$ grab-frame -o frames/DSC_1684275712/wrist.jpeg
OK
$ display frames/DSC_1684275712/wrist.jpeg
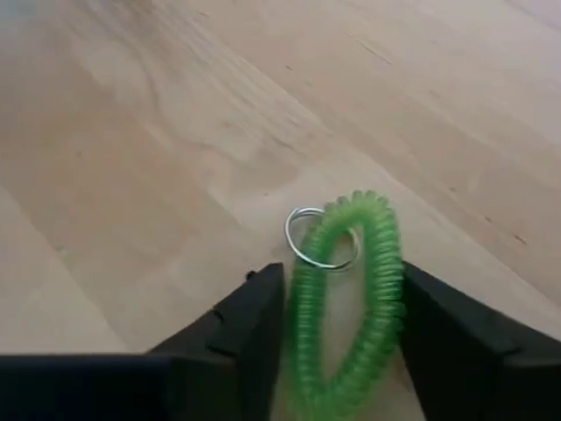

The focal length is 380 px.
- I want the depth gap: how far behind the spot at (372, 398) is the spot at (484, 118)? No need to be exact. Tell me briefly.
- Roughly 3 cm.
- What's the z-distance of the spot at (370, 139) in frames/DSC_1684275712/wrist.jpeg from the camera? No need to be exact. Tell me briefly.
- Roughly 11 cm.
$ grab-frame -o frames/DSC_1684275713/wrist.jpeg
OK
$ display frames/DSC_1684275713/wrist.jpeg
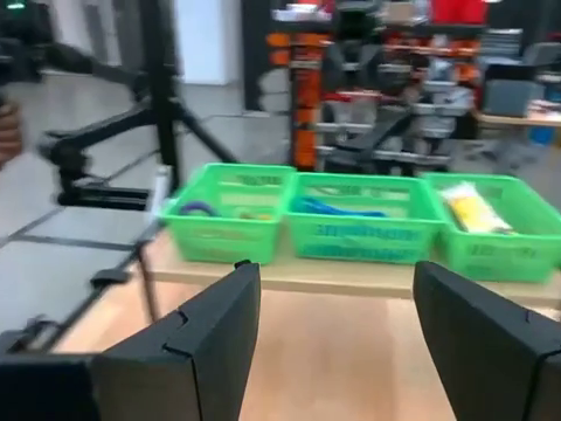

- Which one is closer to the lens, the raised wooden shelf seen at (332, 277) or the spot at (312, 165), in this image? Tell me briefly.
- The raised wooden shelf seen at (332, 277) sits closer.
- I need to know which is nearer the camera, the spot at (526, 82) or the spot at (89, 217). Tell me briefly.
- The spot at (526, 82), I think.
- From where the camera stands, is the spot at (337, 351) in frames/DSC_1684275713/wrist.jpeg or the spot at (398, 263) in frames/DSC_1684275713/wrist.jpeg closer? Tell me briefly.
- It looks like the spot at (398, 263) in frames/DSC_1684275713/wrist.jpeg is nearer.
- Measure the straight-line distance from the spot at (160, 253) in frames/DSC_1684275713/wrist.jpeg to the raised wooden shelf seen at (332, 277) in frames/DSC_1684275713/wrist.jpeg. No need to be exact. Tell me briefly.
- My estimate is 18 cm.
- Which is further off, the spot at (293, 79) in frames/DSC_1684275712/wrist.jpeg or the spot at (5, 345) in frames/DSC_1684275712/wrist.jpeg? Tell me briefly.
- That's the spot at (293, 79) in frames/DSC_1684275712/wrist.jpeg.
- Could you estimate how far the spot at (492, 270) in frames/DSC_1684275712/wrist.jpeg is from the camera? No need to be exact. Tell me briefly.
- Roughly 10 cm from the viewpoint.
